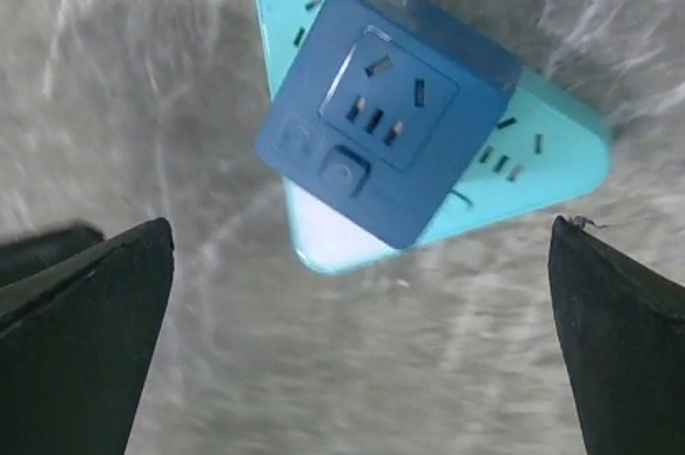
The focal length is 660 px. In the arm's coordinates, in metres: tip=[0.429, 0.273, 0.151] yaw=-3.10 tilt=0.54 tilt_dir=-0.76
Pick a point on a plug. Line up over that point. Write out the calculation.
Plug: pixel (391, 98)
Spot straight below the gripper: (423, 153)
Gap right in the image ≈ -0.009 m
Gap up in the image ≈ 0.015 m
Image right, in the arm's axes = (cos(yaw), sin(yaw)) = (cos(-3.10), sin(-3.10)) = (-0.999, -0.042)
Image up, in the arm's axes = (-sin(yaw), cos(yaw)) = (0.042, -0.999)
Move = gap right × image right + gap up × image up = -0.009 × (-0.999, -0.042) + 0.015 × (0.042, -0.999) = (0.010, -0.015) m
New position = tip + move = (0.429, 0.273) + (0.010, -0.015) = (0.439, 0.258) m
Distance to move = √(0.010² + (-0.015)²) = 0.018 m
Lined up before the move (within 0.02 m)? 0.018 < 0.02, so yes
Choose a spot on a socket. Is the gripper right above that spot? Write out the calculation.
Socket: pixel (546, 153)
Spot straight below the gripper: (423, 153)
Gap right in the image ≈ 0.027 m
Gap up in the image ≈ -0.023 m
Image right, in the arm's axes = (cos(yaw), sin(yaw)) = (cos(-3.10), sin(-3.10)) = (-0.999, -0.042)
Image up, in the arm's axes = (-sin(yaw), cos(yaw)) = (0.042, -0.999)
Move = gap right × image right + gap up × image up = 0.027 × (-0.999, -0.042) + (-0.023) × (0.042, -0.999) = (-0.028, 0.022) m
New position = tip + move = (0.429, 0.273) + (-0.028, 0.022) = (0.401, 0.295) m
Distance to move = √((-0.028)² + 0.022²) = 0.036 m
Lined up (within 0.02 m)? 0.036 ≥ 0.02, so no
